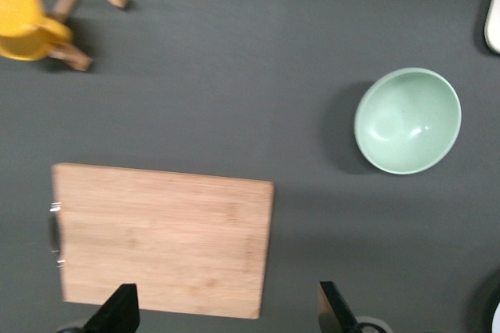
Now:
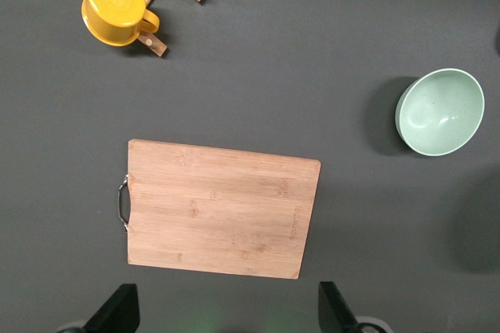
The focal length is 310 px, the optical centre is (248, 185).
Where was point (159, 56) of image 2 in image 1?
[83, 71]
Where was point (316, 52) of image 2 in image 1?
[259, 57]
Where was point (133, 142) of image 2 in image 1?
[59, 167]
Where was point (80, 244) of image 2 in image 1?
[11, 280]
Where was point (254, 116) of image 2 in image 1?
[193, 133]
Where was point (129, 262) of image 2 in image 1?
[66, 299]
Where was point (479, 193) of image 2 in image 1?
[469, 215]
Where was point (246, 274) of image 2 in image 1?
[196, 313]
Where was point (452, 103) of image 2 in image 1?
[425, 111]
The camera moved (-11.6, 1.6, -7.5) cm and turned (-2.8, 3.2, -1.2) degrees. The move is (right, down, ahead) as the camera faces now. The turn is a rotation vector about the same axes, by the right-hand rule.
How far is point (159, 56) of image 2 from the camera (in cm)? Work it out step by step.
Match in image 1: (83, 71)
Lens distortion: small
Corrected for the turn = (83, 71) rotated by (2.8, -3.2, 1.2) degrees = (59, 46)
Shift in x = 59 − 159 = -100 px
Pixels from centre = 59 − 248 = -189 px
Depth = (focal length × move right − pixels from centre × move ahead) ÷ shift = (310 × (-11.6) − (-189) × (-7.5)) ÷ (-100) = (-3596 − 1417.5) ÷ (-100) = -5013.5 ÷ (-100) = 50.1 cm
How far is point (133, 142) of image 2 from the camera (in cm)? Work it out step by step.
Match in image 1: (59, 167)
Lens distortion: small
Corrected for the turn = (59, 167) rotated by (2.8, -3.2, 1.2) degrees = (34, 146)
Shift in x = 34 − 133 = -99 px
Pixels from centre = 34 − 248 = -214 px
Depth = (focal length × move right − pixels from centre × move ahead) ÷ shift = (310 × (-11.6) − (-214) × (-7.5)) ÷ (-99) = (-3596 − 1605) ÷ (-99) = -5201 ÷ (-99) = 52.5 cm
